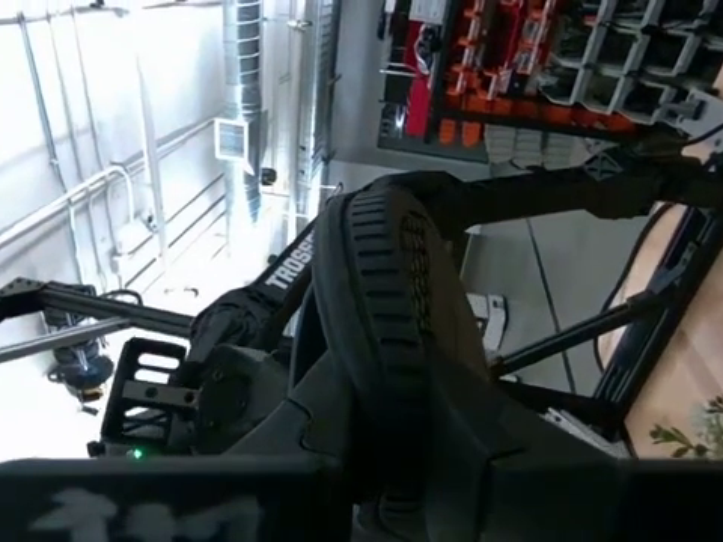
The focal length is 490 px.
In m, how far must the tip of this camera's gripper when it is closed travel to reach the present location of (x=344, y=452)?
0.050

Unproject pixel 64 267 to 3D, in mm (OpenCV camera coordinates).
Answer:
(-1716, -22, 2693)

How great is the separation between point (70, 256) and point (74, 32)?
1215 mm

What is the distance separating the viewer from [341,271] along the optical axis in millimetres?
93

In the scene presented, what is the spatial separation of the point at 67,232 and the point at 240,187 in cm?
165.1

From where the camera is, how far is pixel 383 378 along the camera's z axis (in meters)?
0.081

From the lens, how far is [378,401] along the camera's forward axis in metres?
0.080

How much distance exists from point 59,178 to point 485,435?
3019 millimetres

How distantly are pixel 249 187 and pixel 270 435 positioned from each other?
4.234 metres

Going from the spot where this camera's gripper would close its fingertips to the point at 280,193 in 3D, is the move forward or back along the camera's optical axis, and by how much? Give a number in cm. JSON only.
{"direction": "forward", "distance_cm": 426.4}

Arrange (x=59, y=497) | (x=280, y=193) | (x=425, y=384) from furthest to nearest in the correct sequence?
1. (x=280, y=193)
2. (x=425, y=384)
3. (x=59, y=497)

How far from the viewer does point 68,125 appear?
8.221ft

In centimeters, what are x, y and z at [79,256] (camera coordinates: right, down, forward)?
(-165.3, -8.4, 273.9)

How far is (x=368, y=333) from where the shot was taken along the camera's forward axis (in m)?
0.086

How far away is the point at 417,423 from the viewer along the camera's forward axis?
8.2cm

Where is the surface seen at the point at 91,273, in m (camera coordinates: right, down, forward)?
(-1.624, 0.014, 2.817)

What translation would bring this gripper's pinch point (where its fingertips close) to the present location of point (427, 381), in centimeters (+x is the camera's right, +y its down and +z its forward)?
(0.8, 0.0, -2.6)

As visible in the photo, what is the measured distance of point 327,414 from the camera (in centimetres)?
6.8

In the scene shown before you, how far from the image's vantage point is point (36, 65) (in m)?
2.293

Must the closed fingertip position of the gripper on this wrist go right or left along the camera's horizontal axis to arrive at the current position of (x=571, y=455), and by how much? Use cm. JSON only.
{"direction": "right", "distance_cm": 2.1}

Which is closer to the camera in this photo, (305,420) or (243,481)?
(243,481)

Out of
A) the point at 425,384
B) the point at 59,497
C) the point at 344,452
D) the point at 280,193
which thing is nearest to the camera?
the point at 59,497

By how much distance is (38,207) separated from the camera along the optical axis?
2458mm

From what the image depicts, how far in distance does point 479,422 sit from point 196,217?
12.870 ft

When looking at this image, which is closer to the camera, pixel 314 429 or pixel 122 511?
pixel 122 511

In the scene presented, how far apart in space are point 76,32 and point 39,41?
21.5 cm

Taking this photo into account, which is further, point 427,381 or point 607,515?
point 427,381
